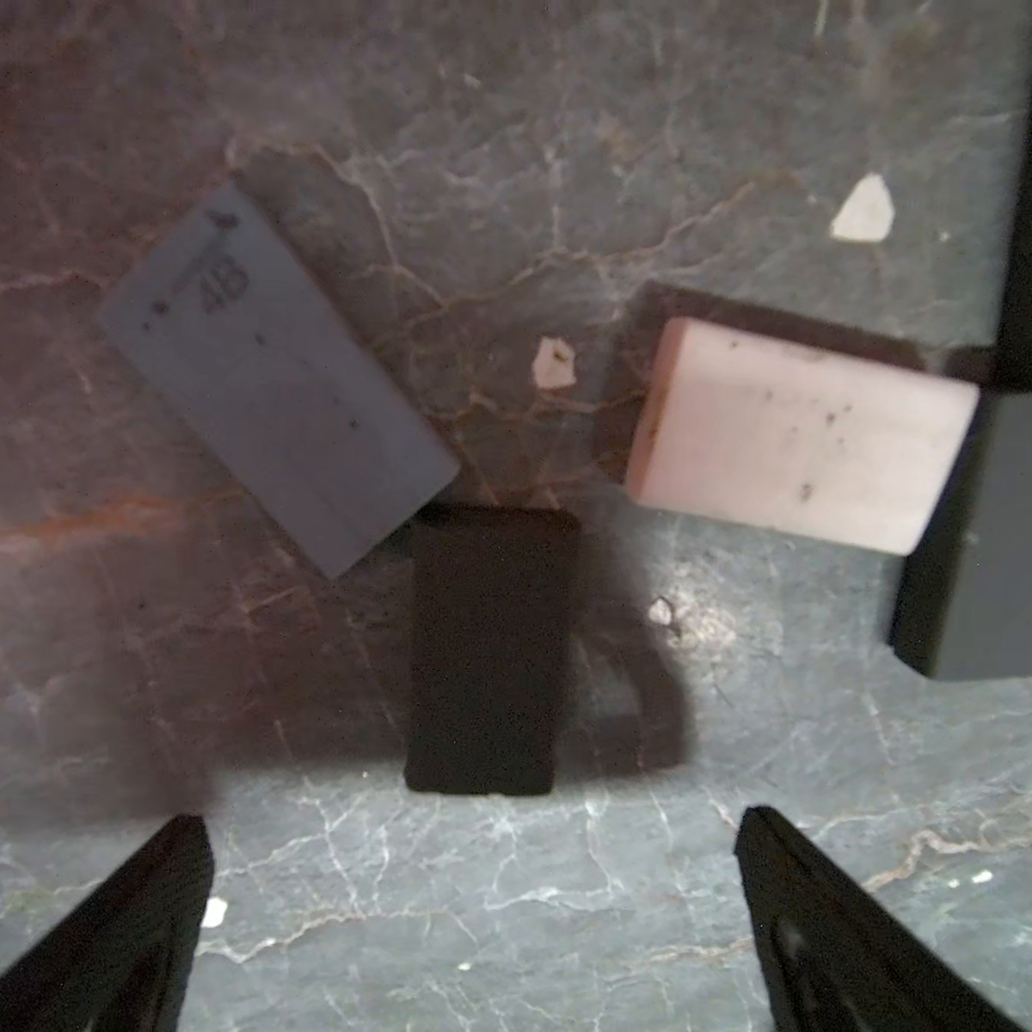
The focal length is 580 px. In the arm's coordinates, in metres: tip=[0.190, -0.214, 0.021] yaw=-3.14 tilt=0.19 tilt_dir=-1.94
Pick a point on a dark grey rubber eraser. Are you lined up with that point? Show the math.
Dark grey rubber eraser: at (218, 316)
Where the gripper would land: (468, 782)
Error right in the image ≈ -0.032 m
Error up in the image ≈ 0.077 m
Image right, in the arm's axes = (cos(yaw), sin(yaw)) = (cos(-3.14), sin(-3.14)) = (-1.000, -0.002)
Image up, in the arm's axes = (-sin(yaw), cos(yaw)) = (0.002, -1.000)
Move = error right * image right + error up * image up = -0.032 * (-1.000, -0.002) + 0.077 * (0.002, -1.000) = (0.032, -0.077) m
Target = tip + move = (0.190, -0.214) + (0.032, -0.077) = (0.222, -0.291) m
Length of the move = sqrt(0.032^2 + (-0.077)^2) = 0.083 m
Lined up (within 0.02 m)? 0.083 >= 0.02, so no
